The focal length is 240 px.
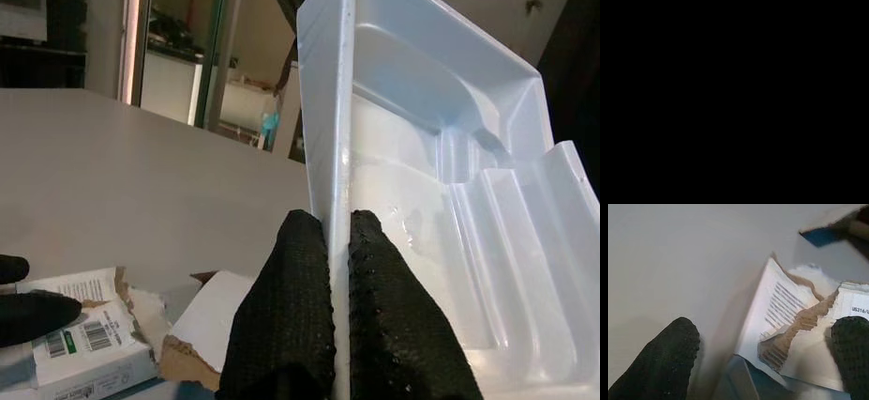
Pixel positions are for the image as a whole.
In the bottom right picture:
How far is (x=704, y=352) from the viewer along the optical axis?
0.121 meters

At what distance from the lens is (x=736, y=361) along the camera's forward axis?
0.098m

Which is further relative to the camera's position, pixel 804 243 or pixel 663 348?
pixel 804 243

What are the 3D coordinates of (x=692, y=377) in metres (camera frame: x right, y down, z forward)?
(-0.022, 0.035, 0.113)

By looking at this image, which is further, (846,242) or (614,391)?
(846,242)

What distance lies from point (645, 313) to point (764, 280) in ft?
0.218

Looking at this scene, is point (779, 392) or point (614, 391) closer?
point (614, 391)

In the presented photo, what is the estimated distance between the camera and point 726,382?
0.322ft

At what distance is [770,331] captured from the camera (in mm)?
115

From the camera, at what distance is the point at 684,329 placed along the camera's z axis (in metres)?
0.092

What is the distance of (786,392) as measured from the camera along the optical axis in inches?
3.90

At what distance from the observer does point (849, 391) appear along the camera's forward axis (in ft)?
0.293

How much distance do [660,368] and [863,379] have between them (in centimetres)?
6.4

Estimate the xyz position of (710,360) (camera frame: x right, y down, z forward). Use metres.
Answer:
(-0.014, 0.029, 0.119)

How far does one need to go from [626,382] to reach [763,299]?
2.98 inches

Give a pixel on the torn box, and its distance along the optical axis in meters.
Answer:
(812, 355), 0.102 meters

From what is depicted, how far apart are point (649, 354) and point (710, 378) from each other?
0.049m

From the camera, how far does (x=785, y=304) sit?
0.128 metres
